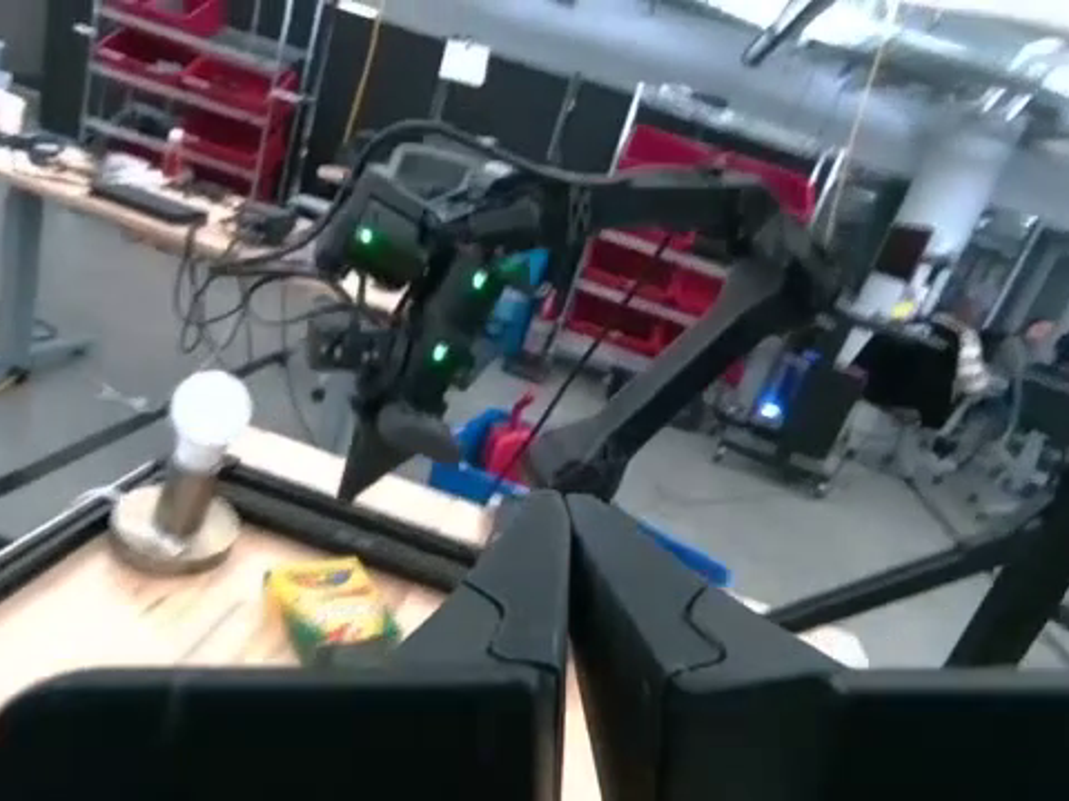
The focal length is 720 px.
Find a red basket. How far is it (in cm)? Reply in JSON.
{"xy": [134, 52], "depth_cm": 437.6}
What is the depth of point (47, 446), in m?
2.19
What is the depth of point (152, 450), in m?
2.34
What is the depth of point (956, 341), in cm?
368.4
